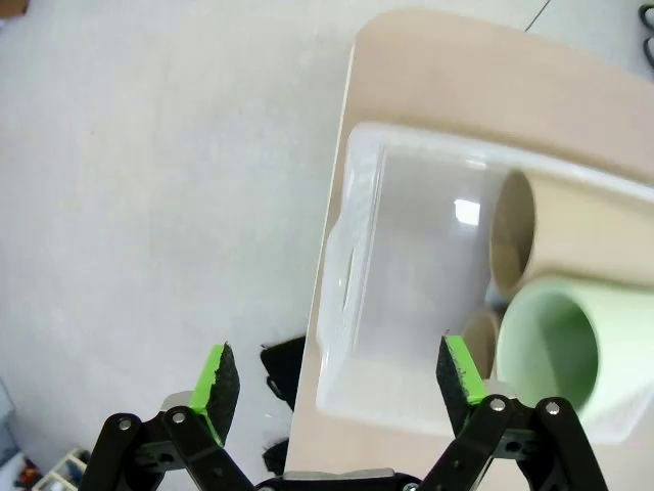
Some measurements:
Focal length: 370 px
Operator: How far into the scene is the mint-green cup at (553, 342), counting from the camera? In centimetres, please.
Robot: 20 cm.
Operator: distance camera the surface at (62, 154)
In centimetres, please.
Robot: 140 cm.
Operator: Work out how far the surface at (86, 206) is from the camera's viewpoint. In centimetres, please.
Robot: 144 cm.
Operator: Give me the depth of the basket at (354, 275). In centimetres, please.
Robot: 31 cm.
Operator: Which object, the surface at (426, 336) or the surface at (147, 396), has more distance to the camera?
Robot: The surface at (147, 396).
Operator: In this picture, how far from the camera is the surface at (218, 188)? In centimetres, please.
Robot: 127 cm.
